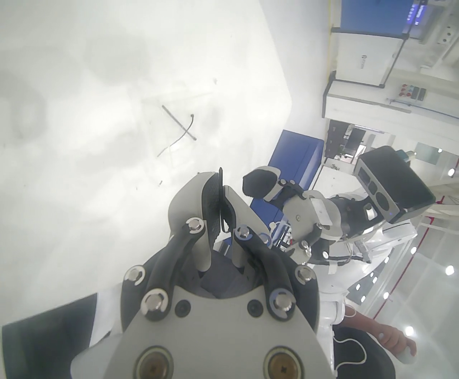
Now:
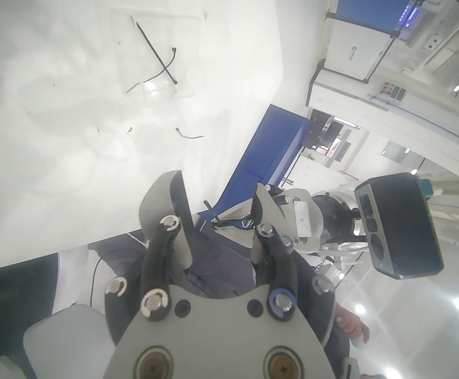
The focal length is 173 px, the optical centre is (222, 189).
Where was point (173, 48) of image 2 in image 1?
[191, 115]
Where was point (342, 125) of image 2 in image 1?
[364, 131]
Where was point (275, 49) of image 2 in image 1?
[281, 86]
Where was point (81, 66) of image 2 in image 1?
[123, 146]
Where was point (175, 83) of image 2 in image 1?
[195, 139]
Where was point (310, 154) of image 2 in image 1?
[334, 164]
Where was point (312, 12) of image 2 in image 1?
[316, 31]
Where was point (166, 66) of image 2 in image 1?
[187, 129]
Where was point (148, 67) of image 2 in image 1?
[173, 134]
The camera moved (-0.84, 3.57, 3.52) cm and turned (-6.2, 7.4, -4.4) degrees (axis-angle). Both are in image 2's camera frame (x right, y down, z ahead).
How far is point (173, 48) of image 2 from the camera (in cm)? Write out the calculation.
Match in image 1: (191, 115)
Lens distortion: too large to triangulate
Estimated depth ~ 23.5 cm
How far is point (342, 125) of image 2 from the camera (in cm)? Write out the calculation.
Match in image 1: (364, 131)
Lens distortion: too large to triangulate
Estimated depth ~ 529.7 cm
